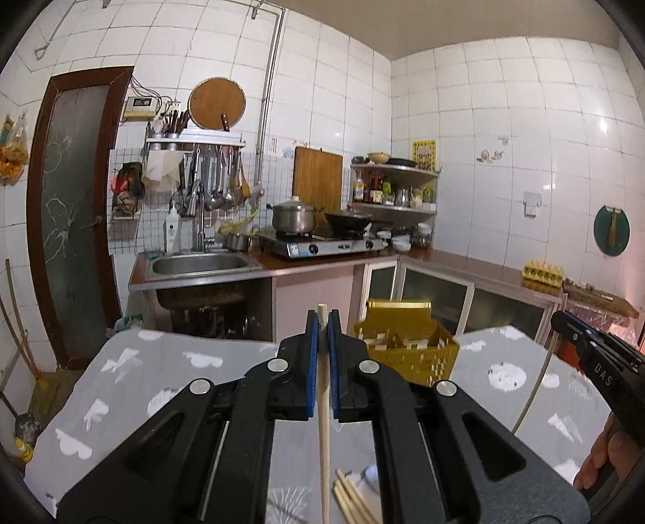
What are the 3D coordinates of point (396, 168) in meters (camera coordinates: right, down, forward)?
(0.582, -0.691, 1.807)

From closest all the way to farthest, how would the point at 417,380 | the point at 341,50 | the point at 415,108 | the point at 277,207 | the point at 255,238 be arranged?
the point at 417,380
the point at 277,207
the point at 255,238
the point at 341,50
the point at 415,108

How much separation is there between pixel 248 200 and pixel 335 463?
4.836 feet

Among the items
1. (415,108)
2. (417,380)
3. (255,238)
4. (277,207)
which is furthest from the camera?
(415,108)

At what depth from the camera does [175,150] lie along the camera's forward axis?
3.493ft

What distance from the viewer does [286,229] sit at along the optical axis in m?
1.324

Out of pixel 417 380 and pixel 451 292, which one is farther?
pixel 451 292

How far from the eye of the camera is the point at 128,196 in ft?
3.107

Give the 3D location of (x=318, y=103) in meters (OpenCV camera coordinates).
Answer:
(-0.029, -1.174, 1.660)

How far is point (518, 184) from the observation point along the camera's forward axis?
1.347m

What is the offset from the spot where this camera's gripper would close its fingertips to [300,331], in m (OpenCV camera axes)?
(-0.119, 0.368, 1.160)

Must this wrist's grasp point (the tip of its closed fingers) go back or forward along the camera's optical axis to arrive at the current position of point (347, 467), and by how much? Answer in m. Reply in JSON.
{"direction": "forward", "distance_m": 0.095}

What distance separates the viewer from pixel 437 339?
1.164ft

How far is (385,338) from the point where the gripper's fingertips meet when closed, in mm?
277

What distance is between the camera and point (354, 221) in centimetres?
153.2

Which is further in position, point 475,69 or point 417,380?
point 475,69

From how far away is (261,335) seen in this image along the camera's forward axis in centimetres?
124.3

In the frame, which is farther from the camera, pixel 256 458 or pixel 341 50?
pixel 341 50

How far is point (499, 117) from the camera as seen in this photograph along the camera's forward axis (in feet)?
4.408

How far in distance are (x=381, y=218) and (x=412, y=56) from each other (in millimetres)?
1789

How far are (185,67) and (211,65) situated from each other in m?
0.174

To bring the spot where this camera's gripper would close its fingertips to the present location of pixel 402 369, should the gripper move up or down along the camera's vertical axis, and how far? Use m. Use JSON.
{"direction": "down", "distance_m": 0.117}

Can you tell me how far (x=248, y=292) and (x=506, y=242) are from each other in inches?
69.63

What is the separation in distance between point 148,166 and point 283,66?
46.87 inches

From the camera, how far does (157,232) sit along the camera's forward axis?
3.938 feet

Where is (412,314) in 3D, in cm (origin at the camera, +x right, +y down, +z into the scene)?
(14.1, 9.1, 36.5)

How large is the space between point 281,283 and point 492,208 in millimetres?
1607
